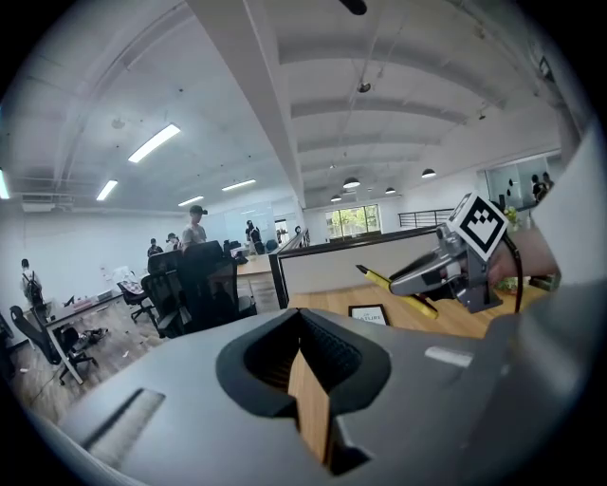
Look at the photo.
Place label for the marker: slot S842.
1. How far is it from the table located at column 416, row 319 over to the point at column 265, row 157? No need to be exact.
5.3 meters
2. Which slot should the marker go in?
The marker should go in slot S842.
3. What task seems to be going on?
Picking up a yellow pen-like object
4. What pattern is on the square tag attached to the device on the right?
It has a black and white blocky pattern like a square code marker.
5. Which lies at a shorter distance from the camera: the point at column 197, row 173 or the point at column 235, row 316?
the point at column 235, row 316
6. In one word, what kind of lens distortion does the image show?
Fisheye
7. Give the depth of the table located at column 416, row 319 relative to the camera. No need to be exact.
0.4 meters
